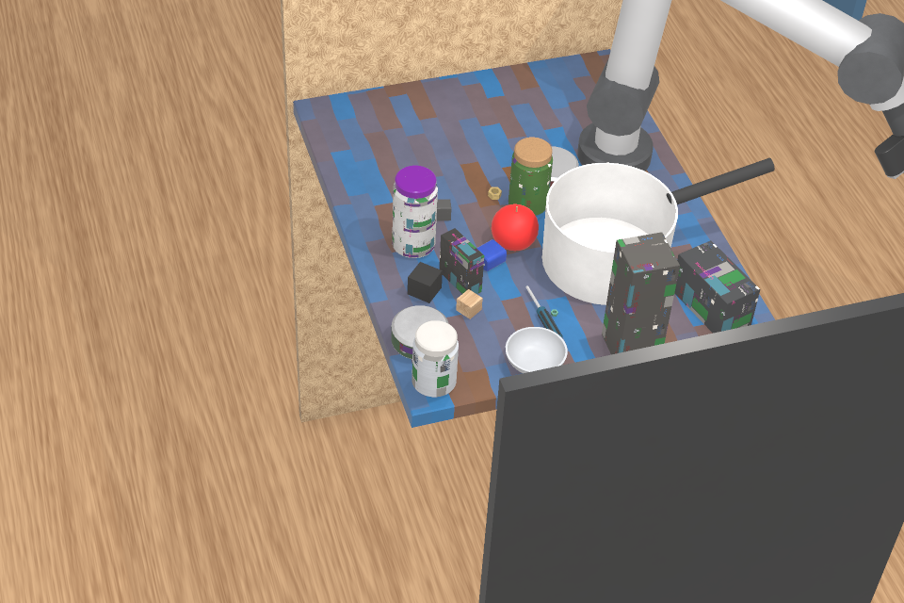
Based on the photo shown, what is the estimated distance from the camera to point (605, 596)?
6.844ft

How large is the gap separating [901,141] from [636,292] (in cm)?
52.0

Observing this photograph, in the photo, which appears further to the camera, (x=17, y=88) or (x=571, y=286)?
(x=17, y=88)

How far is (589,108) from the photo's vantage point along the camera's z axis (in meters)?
2.56

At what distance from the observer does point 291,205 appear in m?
2.93

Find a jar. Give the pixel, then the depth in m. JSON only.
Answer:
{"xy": [531, 174], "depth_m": 2.498}

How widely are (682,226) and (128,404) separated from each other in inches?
54.07

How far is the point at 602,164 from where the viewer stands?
2.49m

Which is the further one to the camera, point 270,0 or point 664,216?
point 270,0

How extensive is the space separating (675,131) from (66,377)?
1.65 m

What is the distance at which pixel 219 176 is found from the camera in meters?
3.89

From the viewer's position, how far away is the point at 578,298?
2.45 m

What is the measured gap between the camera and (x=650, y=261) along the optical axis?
2.23 metres

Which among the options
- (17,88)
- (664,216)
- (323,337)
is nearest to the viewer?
(664,216)

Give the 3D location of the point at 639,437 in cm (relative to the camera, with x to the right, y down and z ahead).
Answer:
(21.7, 15.7, 185.1)

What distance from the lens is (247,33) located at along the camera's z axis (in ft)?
14.06

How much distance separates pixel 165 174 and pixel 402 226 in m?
1.58

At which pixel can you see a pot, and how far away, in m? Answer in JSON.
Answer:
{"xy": [611, 216], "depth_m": 2.566}

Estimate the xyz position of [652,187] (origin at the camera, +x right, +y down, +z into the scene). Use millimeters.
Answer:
(311, -178, 2486)
